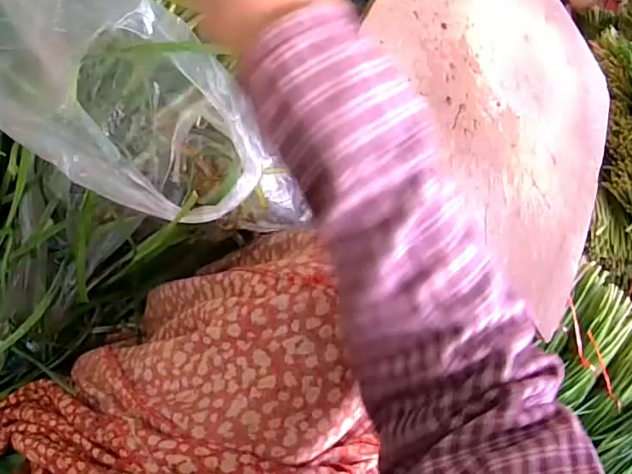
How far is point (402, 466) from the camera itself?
1.089 ft

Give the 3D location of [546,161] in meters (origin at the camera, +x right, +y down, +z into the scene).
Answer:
(0.287, -0.084, 0.589)

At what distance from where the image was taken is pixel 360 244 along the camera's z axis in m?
0.27

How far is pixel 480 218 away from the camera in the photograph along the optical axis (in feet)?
1.65

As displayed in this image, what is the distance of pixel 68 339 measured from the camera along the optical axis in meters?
0.57

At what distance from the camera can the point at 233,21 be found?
0.800ft

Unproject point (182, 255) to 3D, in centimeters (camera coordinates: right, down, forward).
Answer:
(-16.2, 2.3, 62.1)

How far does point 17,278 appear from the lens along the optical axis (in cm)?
50.0

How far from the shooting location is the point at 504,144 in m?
0.54

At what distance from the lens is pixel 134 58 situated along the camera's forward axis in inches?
17.19

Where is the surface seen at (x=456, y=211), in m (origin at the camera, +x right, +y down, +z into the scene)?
(0.080, -0.014, 0.287)

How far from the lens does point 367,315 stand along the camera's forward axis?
0.28m
